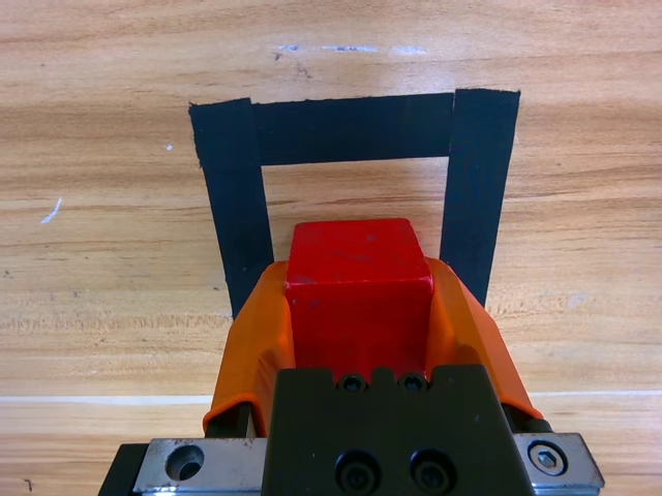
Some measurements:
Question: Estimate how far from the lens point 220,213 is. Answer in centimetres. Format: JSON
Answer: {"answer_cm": 14.6}

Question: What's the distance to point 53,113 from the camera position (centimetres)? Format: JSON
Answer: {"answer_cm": 13.0}

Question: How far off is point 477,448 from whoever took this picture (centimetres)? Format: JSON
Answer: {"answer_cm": 6.0}

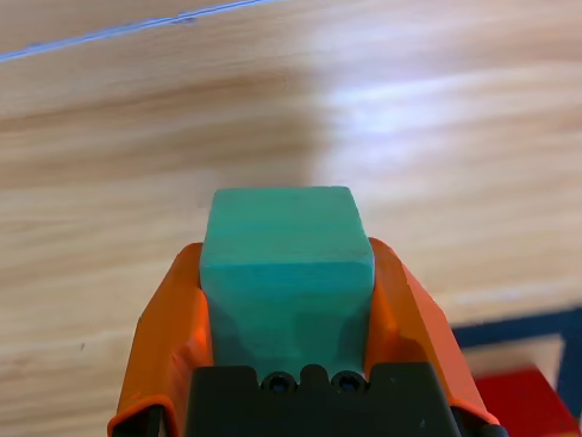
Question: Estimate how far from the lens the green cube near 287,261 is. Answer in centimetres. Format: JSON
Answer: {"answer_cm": 10.8}

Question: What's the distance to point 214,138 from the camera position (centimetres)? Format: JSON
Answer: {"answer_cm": 17.5}

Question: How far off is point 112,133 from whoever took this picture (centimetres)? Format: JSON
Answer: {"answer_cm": 17.0}

